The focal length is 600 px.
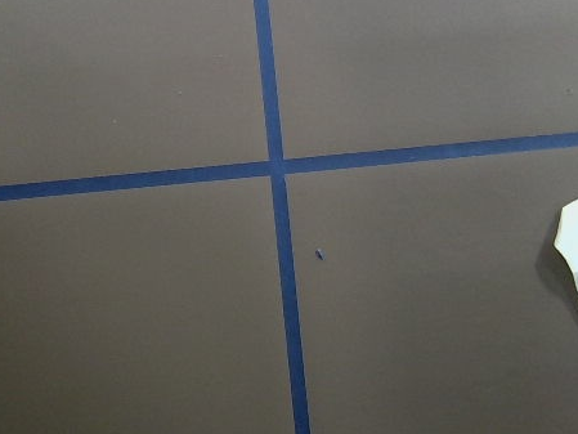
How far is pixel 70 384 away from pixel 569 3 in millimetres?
422

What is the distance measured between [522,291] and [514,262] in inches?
0.81

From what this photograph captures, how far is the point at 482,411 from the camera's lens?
40.6 centimetres

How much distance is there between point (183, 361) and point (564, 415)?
0.257m

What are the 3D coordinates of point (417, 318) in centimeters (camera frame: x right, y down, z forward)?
(8.6, 6.8, 40.4)

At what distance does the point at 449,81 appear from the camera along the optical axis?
40.6 centimetres

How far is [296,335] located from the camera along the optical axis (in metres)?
0.400

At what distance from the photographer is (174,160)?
0.396 metres

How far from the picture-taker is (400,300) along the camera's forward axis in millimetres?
403

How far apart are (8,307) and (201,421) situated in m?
0.147

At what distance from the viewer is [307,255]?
1.313 feet

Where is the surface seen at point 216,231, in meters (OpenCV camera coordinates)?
(-0.048, 0.009, 0.397)

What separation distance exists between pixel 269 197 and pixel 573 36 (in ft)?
0.772

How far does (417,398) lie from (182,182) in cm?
21.3

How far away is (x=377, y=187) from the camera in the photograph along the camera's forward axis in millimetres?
403

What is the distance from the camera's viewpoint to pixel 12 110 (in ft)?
1.281

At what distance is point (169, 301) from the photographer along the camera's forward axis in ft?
1.296

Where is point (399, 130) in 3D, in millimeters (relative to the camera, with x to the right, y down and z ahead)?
(75, -58, 404)
